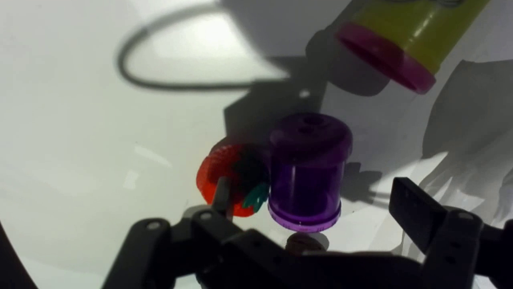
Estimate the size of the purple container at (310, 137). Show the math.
Actual size ~ 6.7 cm
Opposite edges: (308, 232), (312, 113)
Size in the image = sqrt((312 - 308)**2 + (232 - 113)**2) = 119 px
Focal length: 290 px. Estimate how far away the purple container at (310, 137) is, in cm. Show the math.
Distance from the camera = focal length * actual size / size in the image = 290 * 6.7 / 119 = 16.3 cm
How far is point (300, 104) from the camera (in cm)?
17.9
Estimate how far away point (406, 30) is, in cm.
11.4
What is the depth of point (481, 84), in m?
0.165
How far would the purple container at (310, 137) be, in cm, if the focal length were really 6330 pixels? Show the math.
Distance from the camera = focal length * actual size / size in the image = 6330 * 6.7 / 119 = 356.4 cm
